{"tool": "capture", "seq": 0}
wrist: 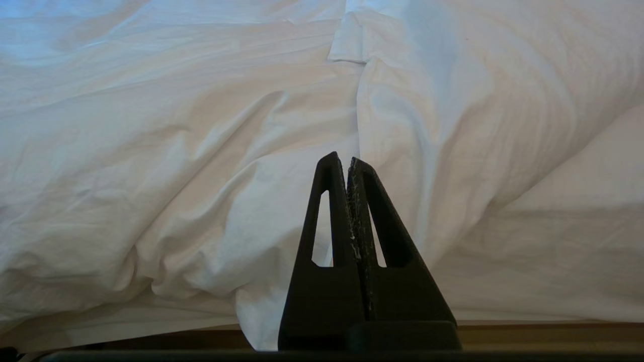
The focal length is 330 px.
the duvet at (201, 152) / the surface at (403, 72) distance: 22.7 centimeters
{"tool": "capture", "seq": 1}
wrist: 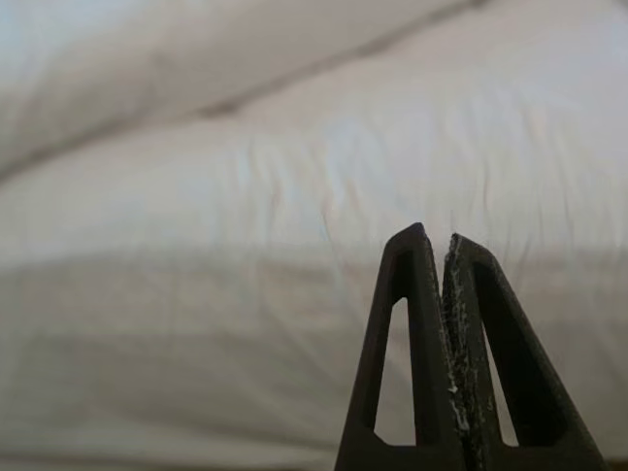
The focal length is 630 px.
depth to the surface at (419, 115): 53.4 centimeters
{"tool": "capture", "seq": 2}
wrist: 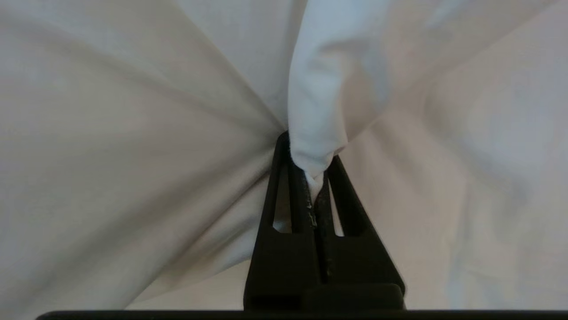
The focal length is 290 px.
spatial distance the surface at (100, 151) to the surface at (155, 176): 2.5 centimeters
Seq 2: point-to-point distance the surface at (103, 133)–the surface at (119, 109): 1.2 centimeters
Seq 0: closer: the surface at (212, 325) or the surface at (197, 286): The surface at (197, 286)
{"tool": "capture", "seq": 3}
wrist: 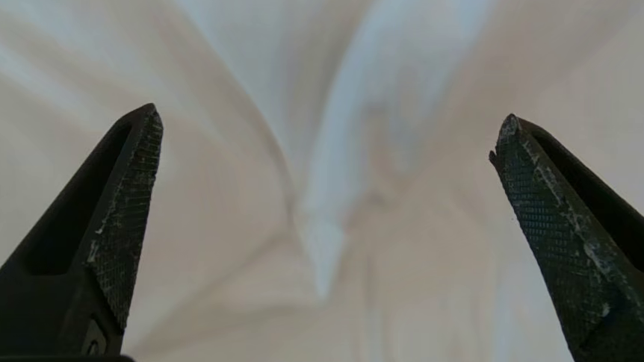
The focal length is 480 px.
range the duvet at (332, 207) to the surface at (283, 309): 5.6 centimeters
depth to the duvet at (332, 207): 24.3 centimeters
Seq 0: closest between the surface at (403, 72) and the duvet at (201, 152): The duvet at (201, 152)
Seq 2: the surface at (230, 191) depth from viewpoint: 14.2 centimeters
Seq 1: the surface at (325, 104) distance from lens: 56.9 centimeters
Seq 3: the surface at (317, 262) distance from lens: 24.3 centimeters
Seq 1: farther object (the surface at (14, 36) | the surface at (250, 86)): The surface at (250, 86)
